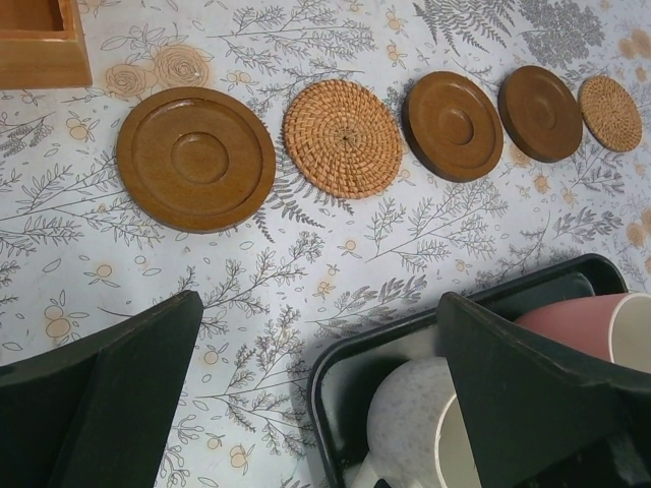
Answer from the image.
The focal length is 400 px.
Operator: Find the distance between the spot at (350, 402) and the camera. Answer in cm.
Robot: roughly 29.1 cm
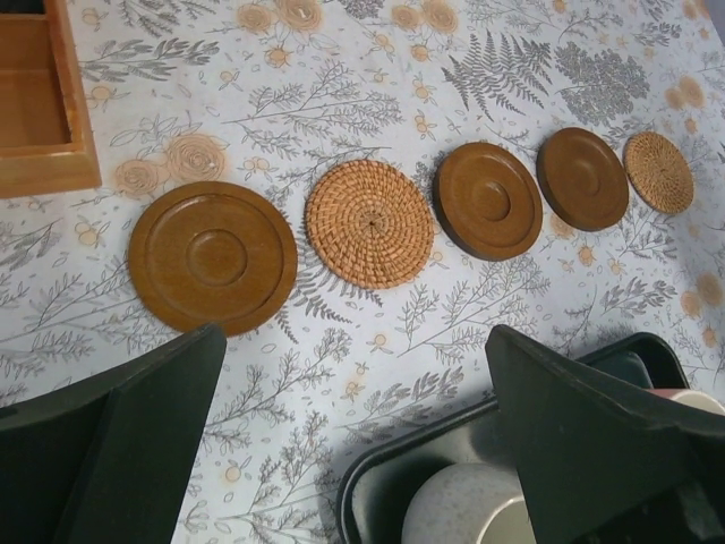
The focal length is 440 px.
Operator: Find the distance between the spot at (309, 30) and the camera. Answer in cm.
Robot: roughly 37.8 cm
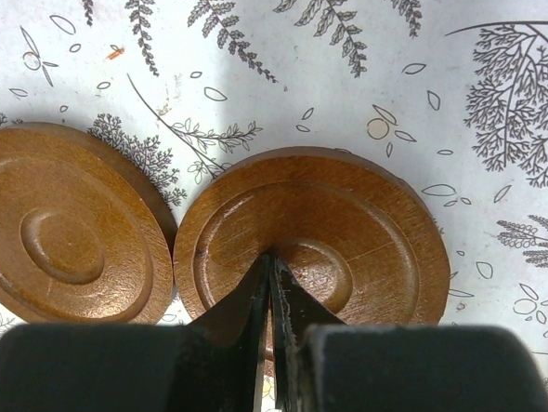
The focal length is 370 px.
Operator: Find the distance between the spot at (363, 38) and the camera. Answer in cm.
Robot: roughly 11.6 cm
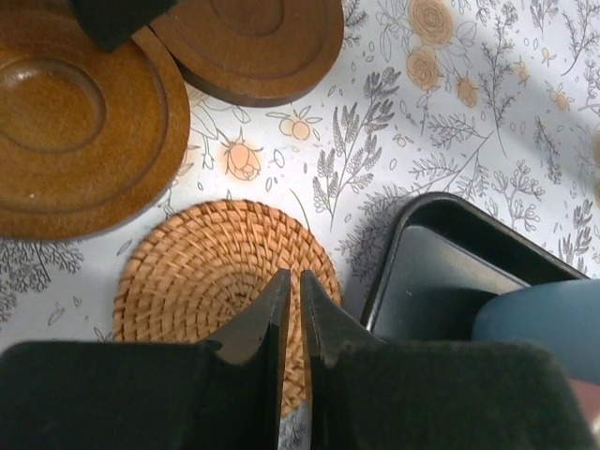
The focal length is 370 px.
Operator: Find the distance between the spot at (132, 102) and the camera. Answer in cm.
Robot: roughly 15.8 cm
